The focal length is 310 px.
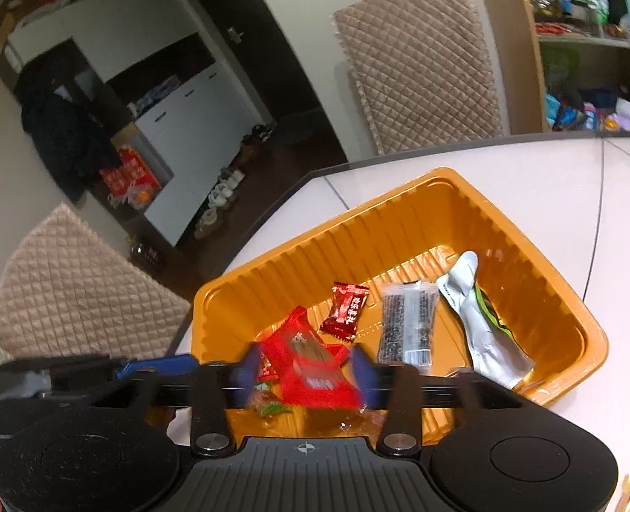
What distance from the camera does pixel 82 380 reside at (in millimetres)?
146

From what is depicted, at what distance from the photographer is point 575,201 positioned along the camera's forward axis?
0.25 m

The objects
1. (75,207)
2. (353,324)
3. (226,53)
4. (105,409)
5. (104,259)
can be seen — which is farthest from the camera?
(226,53)

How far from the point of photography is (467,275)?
0.23 metres

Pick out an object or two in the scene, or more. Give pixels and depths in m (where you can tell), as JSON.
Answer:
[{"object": "red snack packet", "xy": [310, 374]}, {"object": "tray", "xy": [391, 216], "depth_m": 0.276}]

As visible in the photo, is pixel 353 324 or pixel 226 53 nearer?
pixel 353 324

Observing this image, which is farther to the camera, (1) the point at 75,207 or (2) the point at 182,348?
(1) the point at 75,207

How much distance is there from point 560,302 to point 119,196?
94.97 inches

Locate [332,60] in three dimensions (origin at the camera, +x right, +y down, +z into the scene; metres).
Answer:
(0.071, -0.737, 1.039)

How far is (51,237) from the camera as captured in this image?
0.61 meters

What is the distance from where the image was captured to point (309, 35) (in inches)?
38.16

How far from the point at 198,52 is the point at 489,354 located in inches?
116.98

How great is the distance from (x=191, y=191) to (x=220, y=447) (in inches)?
91.81

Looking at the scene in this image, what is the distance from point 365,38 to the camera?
0.77 m

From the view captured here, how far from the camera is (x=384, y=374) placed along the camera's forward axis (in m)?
0.09

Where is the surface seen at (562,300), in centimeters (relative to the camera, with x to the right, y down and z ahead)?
(14.7, 2.4, 14.6)

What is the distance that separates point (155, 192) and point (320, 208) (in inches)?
74.10

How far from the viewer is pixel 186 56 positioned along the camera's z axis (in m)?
2.12
